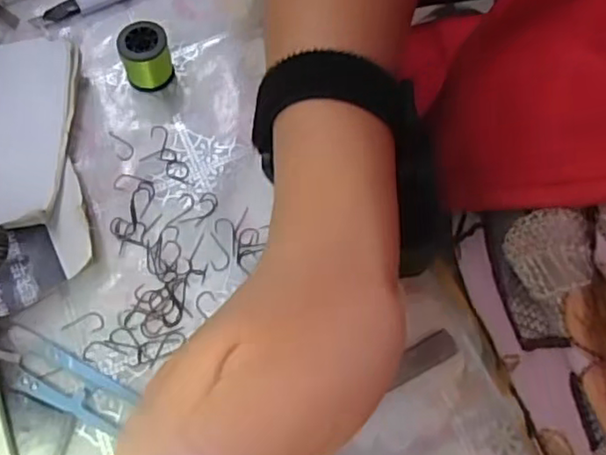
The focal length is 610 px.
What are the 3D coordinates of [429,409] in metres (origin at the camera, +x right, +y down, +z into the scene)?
(0.054, 0.079, 0.289)

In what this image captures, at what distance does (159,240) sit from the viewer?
30.5 cm

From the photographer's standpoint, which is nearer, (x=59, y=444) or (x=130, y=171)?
(x=59, y=444)

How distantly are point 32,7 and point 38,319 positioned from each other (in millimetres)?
200

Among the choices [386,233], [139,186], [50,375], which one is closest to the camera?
[386,233]

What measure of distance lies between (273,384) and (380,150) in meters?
0.091

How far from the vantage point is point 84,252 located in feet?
0.944

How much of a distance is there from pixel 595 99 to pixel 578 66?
0.050 feet

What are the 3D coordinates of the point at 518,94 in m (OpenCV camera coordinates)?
(0.091, -0.058, 0.270)

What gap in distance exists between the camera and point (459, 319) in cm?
30.5

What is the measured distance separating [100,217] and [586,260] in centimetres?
21.7

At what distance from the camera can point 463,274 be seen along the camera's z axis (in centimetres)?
30.6

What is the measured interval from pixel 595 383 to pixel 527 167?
0.083 meters

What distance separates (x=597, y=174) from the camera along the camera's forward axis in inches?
8.94

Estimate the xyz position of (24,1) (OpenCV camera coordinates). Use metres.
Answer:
(-0.177, -0.143, 0.362)

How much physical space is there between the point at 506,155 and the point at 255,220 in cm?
12.3

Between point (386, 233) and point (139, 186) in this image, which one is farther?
point (139, 186)

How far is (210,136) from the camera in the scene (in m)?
0.330

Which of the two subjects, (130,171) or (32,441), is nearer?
(32,441)

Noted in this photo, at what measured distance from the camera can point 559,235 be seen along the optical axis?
235mm

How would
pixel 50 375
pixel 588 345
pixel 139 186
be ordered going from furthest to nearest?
pixel 139 186, pixel 50 375, pixel 588 345

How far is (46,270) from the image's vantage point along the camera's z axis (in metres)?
0.284

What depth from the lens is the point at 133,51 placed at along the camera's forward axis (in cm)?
31.7
